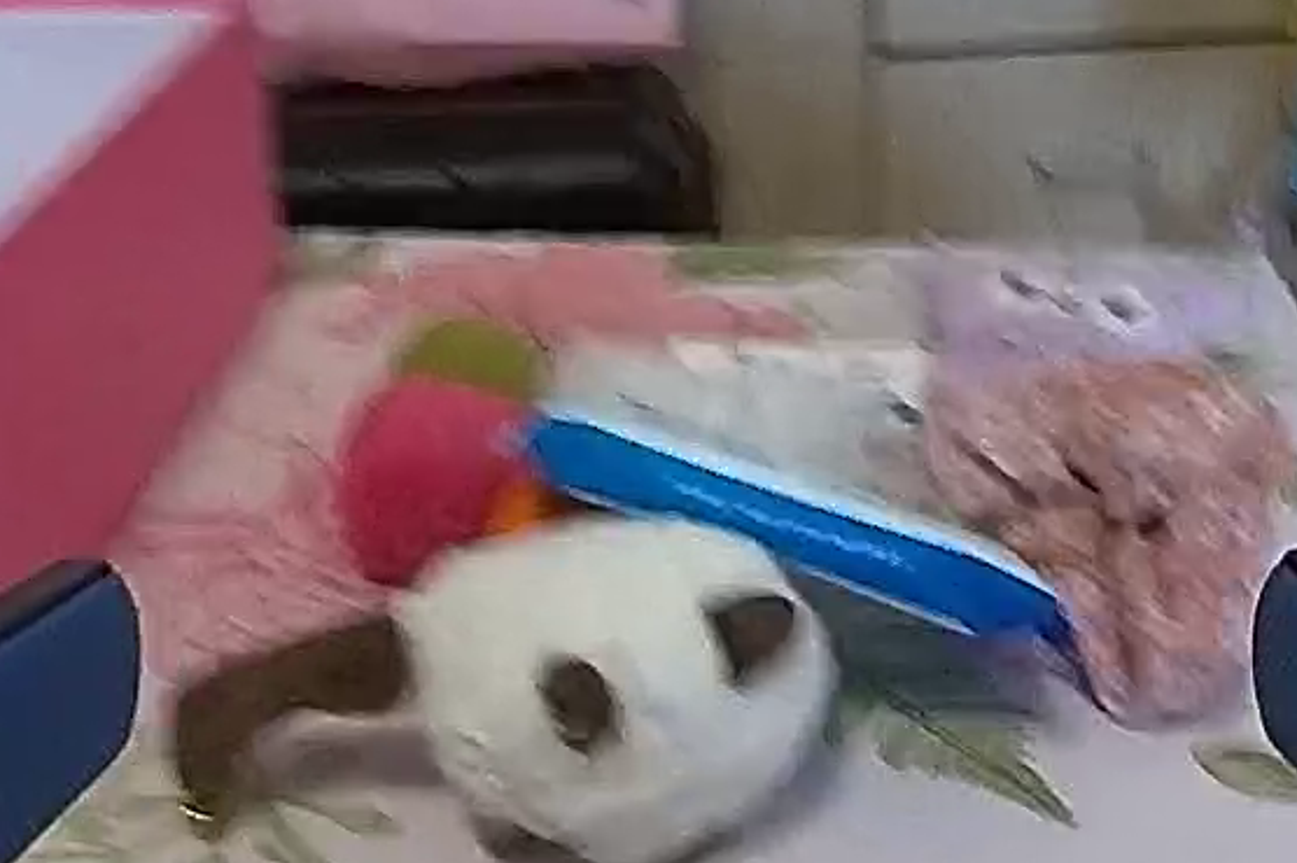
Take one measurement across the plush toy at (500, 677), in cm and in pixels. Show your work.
Physical size ≈ 11.2 cm
Endpoints: (279, 650), (825, 718)
Size in the image = sqrt((825 - 279)^2 + (718 - 650)^2) = 550 px
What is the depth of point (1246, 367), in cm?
54.0
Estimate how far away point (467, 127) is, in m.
1.138
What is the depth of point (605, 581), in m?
0.327
